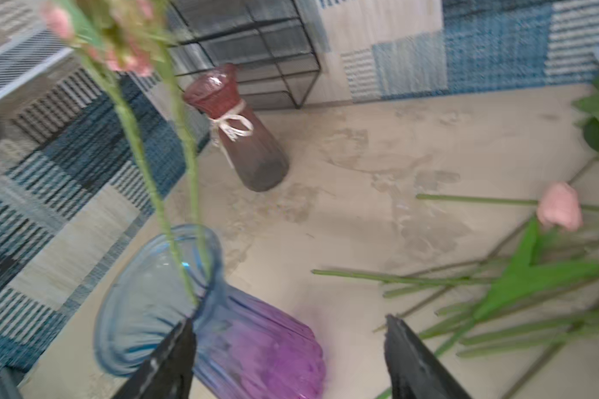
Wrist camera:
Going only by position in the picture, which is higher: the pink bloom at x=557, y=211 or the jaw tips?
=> In the picture, the pink bloom at x=557, y=211 appears higher than the jaw tips.
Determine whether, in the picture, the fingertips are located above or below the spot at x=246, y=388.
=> The fingertips appear above the spot at x=246, y=388 in the picture.
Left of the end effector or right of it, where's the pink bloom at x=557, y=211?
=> Pretty sure it's right.
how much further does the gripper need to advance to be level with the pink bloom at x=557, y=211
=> Still 17.5 centimetres.
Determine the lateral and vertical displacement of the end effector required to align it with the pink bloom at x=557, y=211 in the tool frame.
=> Move the gripper 26.7 centimetres right and 7.3 centimetres down.
